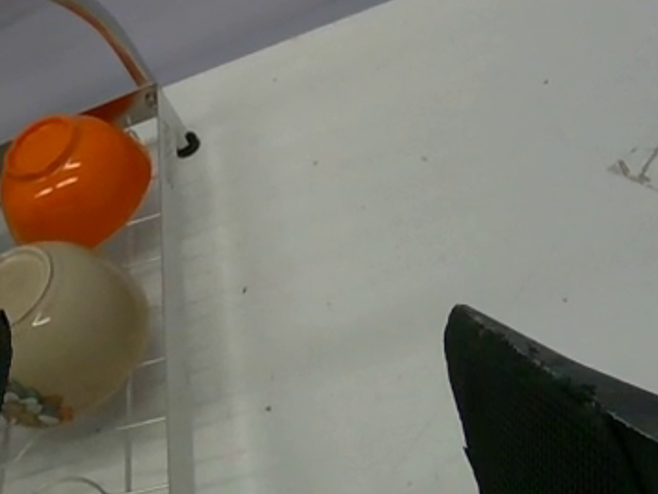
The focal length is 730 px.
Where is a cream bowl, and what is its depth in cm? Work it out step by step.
Location: (67, 325)
Edges: (31, 244), (95, 409)
Span in the image = √((95 − 31)² + (409 − 244)²) = 177 px
Real span ≈ 10.1 cm
Distance = focal length × real span ÷ span in the image = 730 × 10.1 ÷ 177 = 41.7 cm
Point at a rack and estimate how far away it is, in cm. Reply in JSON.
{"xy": [175, 379], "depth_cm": 40.4}
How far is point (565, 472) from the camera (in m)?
0.096
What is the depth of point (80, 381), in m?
0.402
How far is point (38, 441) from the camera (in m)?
0.472
